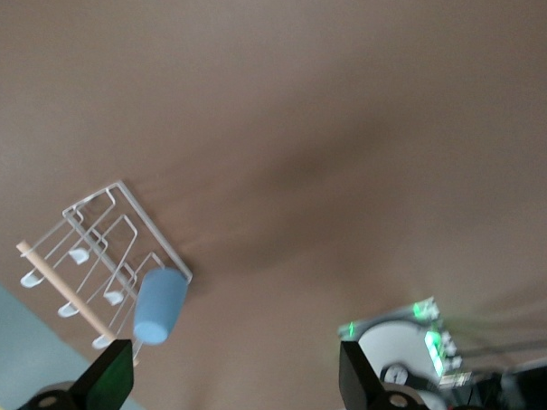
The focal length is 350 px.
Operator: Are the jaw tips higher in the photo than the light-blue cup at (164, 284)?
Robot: no
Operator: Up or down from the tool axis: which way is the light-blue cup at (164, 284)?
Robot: down
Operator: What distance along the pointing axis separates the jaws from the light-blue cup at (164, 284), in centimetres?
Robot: 39.4
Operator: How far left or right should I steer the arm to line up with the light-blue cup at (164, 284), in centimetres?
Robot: left by 14.6
